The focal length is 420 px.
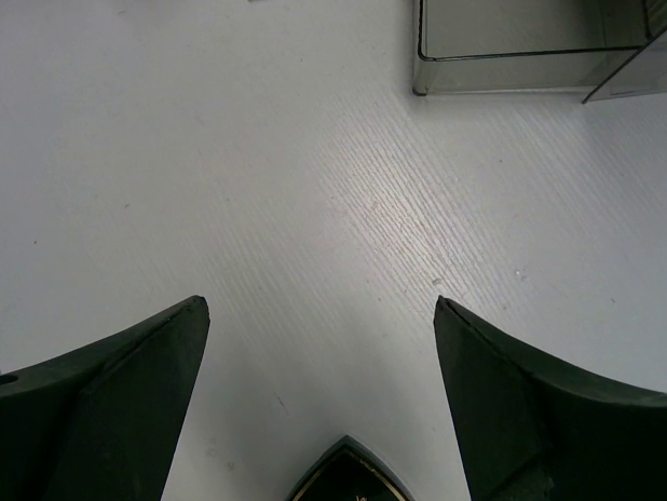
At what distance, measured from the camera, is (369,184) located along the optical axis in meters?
0.287

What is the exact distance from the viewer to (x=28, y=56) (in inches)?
12.36

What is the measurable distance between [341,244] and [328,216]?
0.021 metres

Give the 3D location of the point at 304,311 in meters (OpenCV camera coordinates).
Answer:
(-0.019, 0.041, 0.281)

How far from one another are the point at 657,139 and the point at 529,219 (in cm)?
10.1

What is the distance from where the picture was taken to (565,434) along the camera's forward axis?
65mm

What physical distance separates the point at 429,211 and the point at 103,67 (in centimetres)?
25.6

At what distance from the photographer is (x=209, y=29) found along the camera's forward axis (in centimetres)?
30.7

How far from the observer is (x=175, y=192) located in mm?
295

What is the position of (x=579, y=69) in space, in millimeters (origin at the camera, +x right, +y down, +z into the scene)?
(149, -110, 255)

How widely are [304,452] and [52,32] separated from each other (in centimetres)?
35.1

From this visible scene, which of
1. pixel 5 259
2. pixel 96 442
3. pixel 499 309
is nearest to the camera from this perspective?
pixel 96 442

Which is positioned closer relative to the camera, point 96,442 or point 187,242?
point 96,442

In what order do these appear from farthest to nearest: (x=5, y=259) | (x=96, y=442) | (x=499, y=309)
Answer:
(x=5, y=259) > (x=499, y=309) > (x=96, y=442)

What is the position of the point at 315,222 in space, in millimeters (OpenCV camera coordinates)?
(-12, -18, 287)

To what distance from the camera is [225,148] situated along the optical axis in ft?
0.973

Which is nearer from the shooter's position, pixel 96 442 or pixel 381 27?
pixel 96 442

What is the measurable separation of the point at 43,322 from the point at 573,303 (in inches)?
14.09

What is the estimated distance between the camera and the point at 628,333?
265 millimetres

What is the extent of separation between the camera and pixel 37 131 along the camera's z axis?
30.7 cm

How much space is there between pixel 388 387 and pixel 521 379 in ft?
0.663

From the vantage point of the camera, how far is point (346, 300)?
28.0cm

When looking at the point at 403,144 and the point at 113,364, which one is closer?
the point at 113,364
